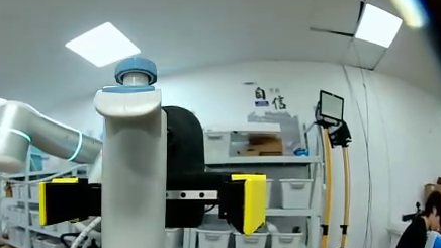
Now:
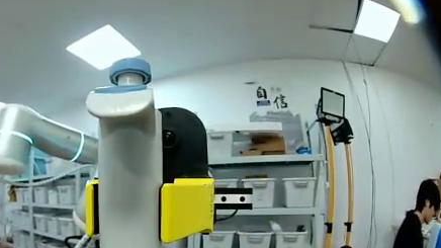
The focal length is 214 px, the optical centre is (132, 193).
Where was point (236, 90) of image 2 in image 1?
[234, 90]
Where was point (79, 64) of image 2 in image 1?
[78, 61]
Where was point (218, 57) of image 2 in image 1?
[218, 56]
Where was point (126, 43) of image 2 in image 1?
[126, 40]
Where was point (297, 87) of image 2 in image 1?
[296, 89]
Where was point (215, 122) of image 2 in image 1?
[214, 122]
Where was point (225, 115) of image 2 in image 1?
[223, 115]
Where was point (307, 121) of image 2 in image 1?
[306, 123]
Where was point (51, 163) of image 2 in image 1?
[47, 160]
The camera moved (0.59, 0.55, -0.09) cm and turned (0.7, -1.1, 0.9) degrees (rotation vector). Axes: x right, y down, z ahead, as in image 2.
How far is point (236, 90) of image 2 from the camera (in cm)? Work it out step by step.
In image 1: (234, 90)
Lens distortion: too large to triangulate
Depth ≈ 199.9 cm
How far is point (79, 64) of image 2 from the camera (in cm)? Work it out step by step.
In image 1: (78, 61)
Lens distortion: too large to triangulate
Depth ≈ 222.1 cm
